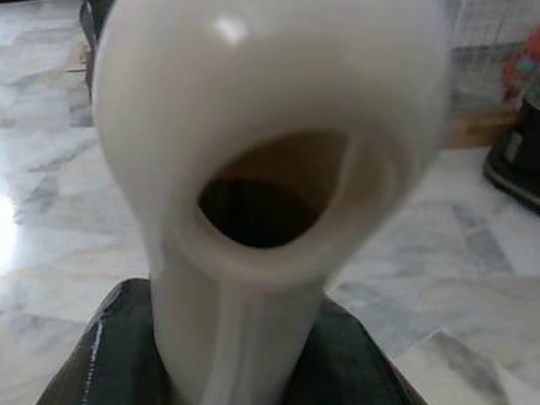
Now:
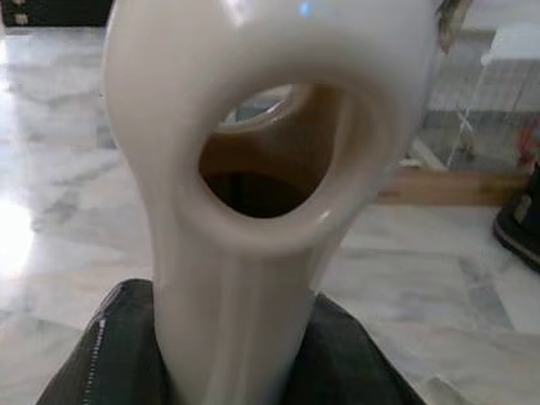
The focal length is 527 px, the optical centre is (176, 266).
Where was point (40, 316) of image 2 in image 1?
[33, 313]
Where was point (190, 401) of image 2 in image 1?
on the gripper
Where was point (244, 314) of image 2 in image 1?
moved
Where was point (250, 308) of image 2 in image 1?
moved
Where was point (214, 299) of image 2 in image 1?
moved
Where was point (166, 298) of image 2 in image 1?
moved
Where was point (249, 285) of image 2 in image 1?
moved
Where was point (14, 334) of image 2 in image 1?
[8, 334]
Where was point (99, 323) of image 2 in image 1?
on the gripper
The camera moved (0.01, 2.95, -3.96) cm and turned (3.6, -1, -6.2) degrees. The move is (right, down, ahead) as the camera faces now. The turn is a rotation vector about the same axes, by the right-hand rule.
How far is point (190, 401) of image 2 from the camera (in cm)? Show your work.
Match in image 1: it moves with the camera, so can't triangulate
Depth by eye: about 7.7 cm
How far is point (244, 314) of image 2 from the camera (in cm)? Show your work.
Match in image 1: it moved, so can't triangulate
Depth by eye: about 6.3 cm
